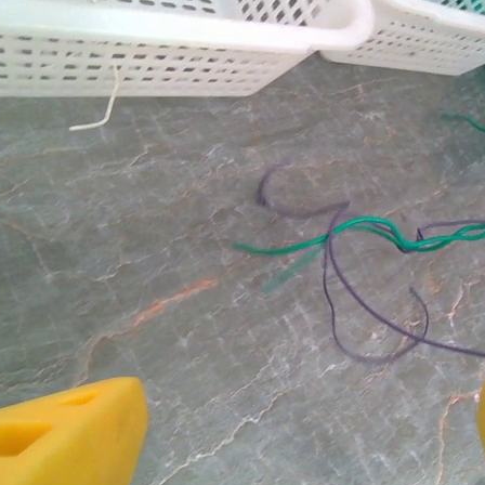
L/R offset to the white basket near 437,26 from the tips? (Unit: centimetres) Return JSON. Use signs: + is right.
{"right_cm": 9}
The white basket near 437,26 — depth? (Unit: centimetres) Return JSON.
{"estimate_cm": 32}
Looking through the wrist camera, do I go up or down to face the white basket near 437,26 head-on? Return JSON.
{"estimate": "up"}
